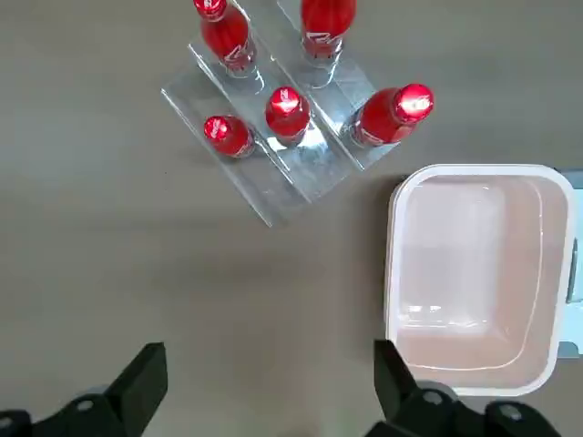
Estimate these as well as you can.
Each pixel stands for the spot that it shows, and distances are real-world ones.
Input: How much distance lies between point 327,404 and point 23,320, point to point? A rough figure will do. Reply in plain English.
Output: That's roughly 59 centimetres.
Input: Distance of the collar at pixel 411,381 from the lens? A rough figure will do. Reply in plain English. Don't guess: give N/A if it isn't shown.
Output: N/A
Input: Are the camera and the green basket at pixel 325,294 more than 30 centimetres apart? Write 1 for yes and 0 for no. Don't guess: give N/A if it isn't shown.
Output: N/A
Input: need distance point 373,358 to point 283,123
A rough figure will do. Reply in plain English.
Output: Estimated: 49 centimetres.
Input: Locate the pink basket and estimate the distance from the camera (cm). Don't guess: give N/A if it isn't shown.
Output: 397,264, 48 centimetres
